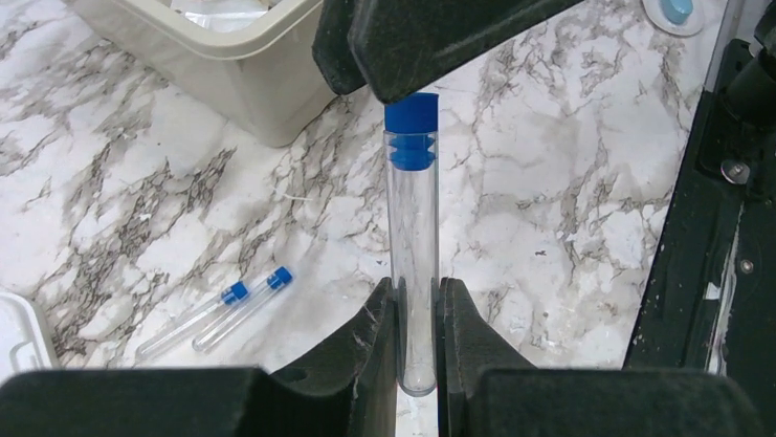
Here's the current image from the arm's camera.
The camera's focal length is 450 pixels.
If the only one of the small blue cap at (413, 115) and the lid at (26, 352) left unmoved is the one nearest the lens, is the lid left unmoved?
No
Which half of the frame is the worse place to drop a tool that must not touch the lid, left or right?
Left
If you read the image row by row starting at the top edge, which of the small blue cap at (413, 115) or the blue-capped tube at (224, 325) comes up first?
The small blue cap
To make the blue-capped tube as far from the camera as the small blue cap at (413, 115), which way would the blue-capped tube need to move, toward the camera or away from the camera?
Toward the camera
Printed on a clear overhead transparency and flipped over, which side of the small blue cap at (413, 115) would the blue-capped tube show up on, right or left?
Right
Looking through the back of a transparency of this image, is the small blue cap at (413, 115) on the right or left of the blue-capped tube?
Left
